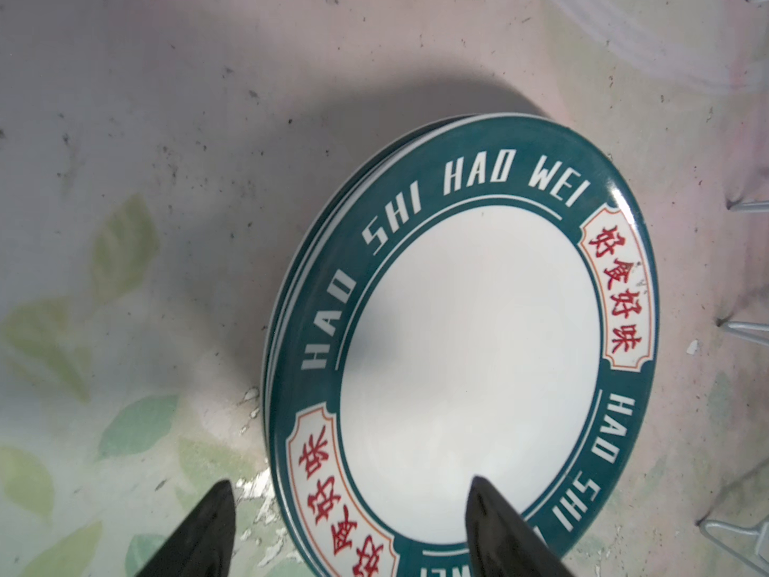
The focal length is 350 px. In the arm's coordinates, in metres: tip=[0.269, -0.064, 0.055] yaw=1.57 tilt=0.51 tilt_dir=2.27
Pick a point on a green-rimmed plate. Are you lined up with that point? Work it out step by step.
Green-rimmed plate: pixel (462, 346)
Where the gripper would land: (317, 448)
Offset right in the image ≈ 0.066 m
Offset up in the image ≈ 0.021 m
Image right, in the arm's axes = (cos(yaw), sin(yaw)) = (cos(1.57), sin(1.57)) = (0.001, 1.000)
Image up, in the arm's axes = (-sin(yaw), cos(yaw)) = (-1.000, 0.001)
Move = offset right * image right + offset up * image up = 0.066 * (0.001, 1.000) + 0.021 * (-1.000, 0.001) = (-0.021, 0.066) m
Goal = tip + move = (0.269, -0.064) + (-0.021, 0.066) = (0.248, 0.002) m
Distance to move = sqrt((-0.021)^2 + 0.066^2) = 0.069 m
Lined up (within 0.02 m)? 0.069 >= 0.02, so no
